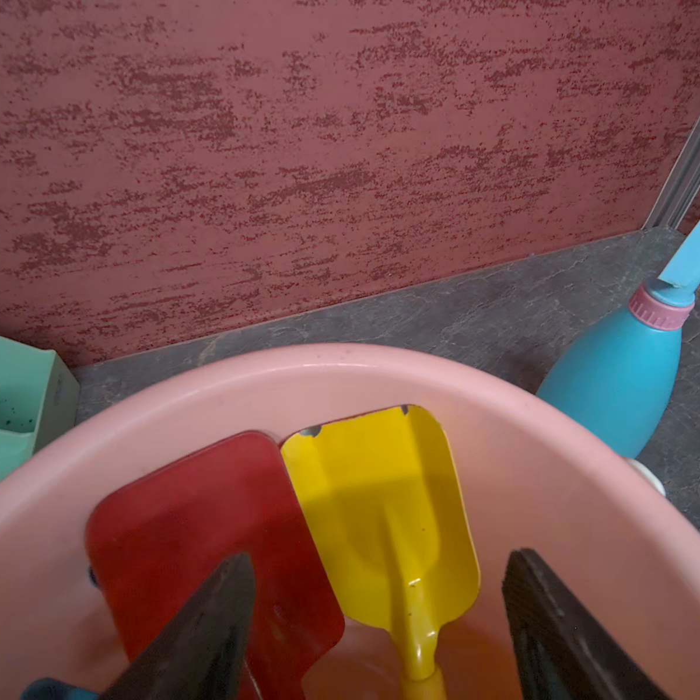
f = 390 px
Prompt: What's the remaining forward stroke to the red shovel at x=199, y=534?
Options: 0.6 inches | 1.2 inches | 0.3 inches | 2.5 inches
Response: 1.2 inches

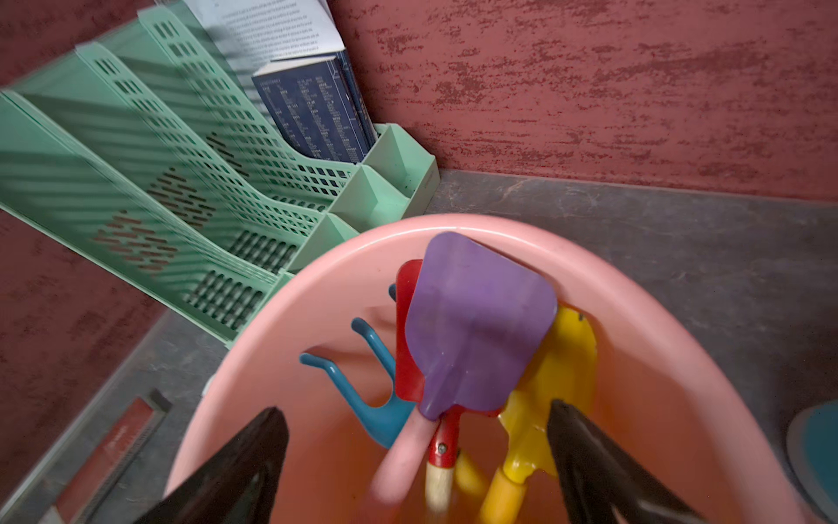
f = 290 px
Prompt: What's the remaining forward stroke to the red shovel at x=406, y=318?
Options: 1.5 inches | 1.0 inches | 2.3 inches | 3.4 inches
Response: 3.4 inches

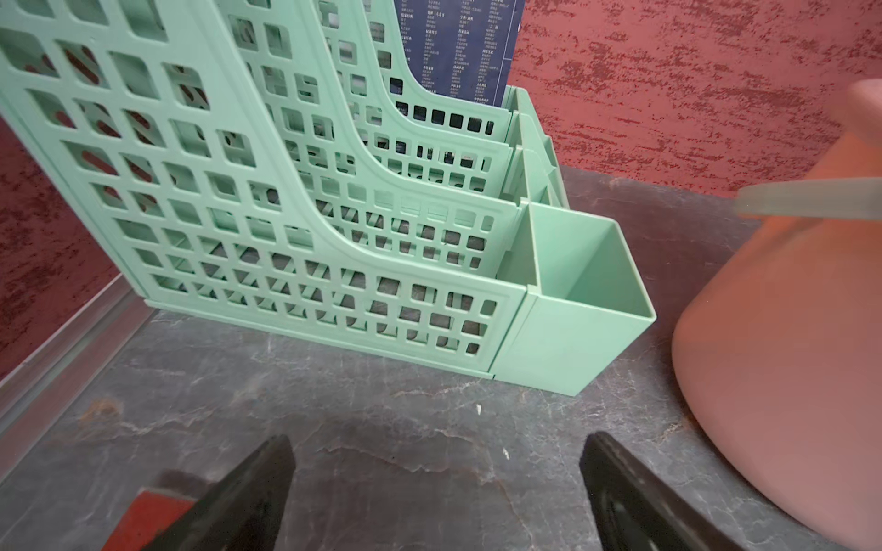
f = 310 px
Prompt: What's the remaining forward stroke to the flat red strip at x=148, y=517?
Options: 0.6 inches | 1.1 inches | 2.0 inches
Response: 0.6 inches

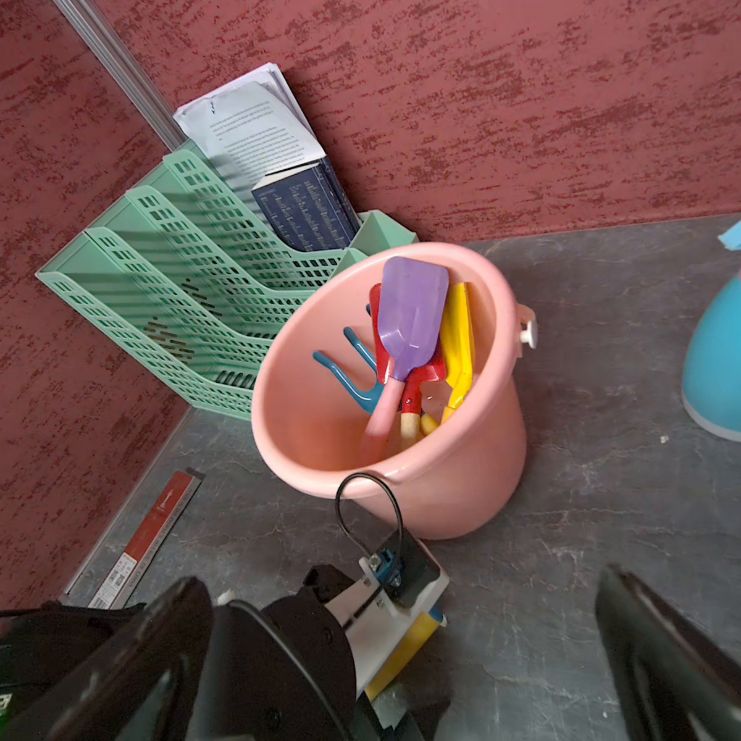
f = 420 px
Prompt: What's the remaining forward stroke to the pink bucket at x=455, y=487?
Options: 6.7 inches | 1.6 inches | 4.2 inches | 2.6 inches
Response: 6.7 inches

